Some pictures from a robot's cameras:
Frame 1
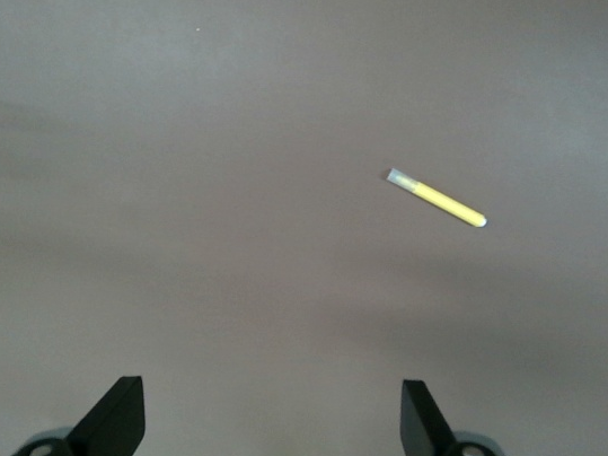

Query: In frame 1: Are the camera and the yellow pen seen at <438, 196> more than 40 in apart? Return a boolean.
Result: False
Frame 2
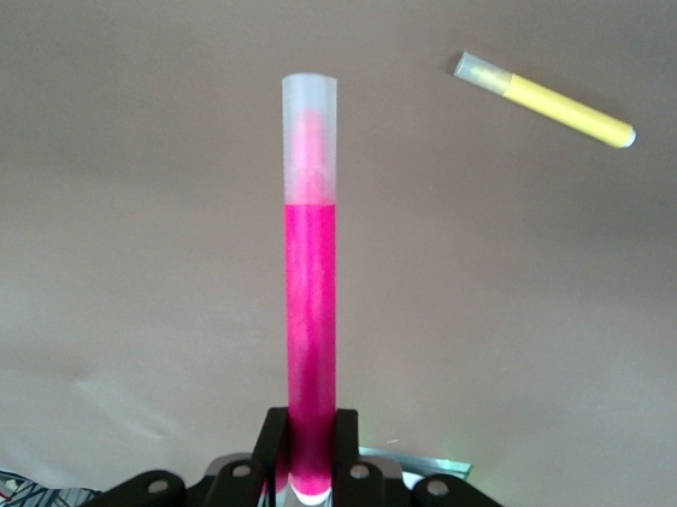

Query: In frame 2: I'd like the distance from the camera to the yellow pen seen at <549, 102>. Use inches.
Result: 12.3 in.
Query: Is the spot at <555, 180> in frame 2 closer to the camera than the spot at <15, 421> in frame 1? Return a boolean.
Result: True
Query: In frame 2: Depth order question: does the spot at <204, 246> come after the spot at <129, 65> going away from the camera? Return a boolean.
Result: True
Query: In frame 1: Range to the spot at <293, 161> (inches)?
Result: 21.1 in.
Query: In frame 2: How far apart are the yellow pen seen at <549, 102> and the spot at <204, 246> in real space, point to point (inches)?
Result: 12.1 in.
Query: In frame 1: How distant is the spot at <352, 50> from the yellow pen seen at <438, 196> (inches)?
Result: 7.9 in.
